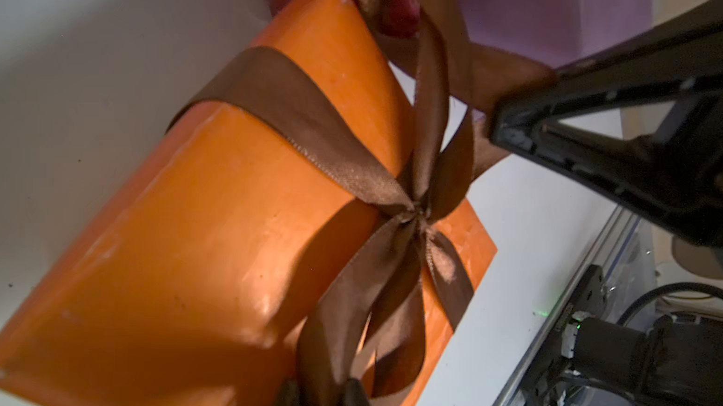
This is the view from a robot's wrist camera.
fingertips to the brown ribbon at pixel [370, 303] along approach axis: 12 mm
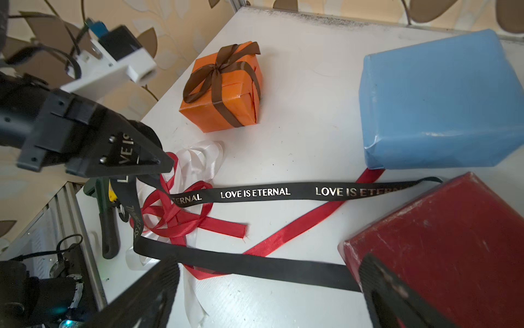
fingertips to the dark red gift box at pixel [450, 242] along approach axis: 47 mm
